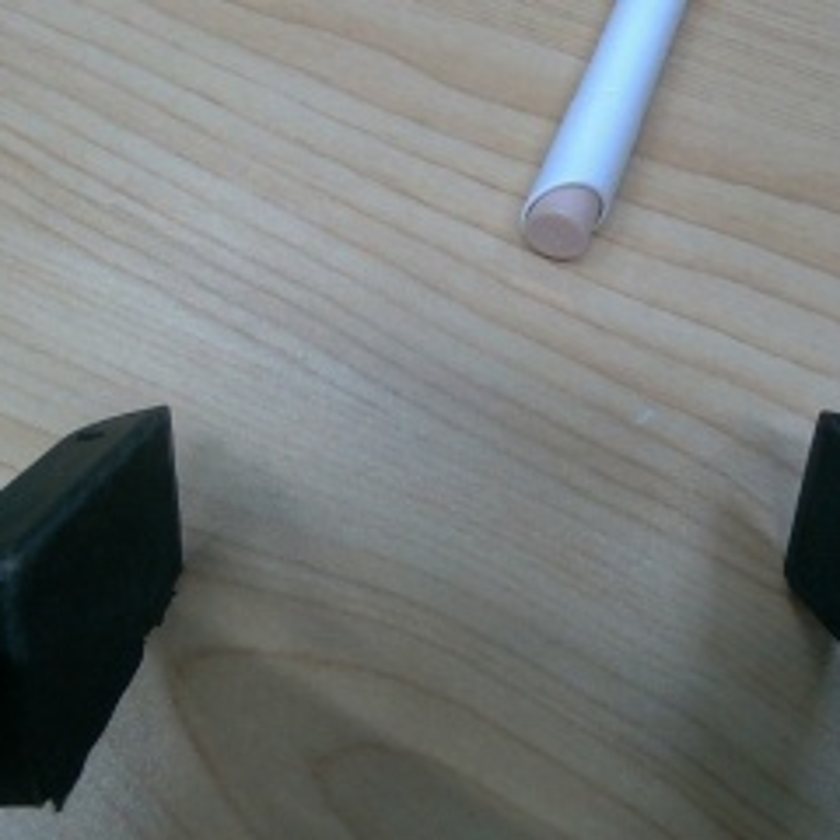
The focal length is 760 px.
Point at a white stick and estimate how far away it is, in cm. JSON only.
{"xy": [572, 197], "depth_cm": 11.9}
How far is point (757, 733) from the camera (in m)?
0.094
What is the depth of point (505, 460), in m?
0.109
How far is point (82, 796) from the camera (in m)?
0.091
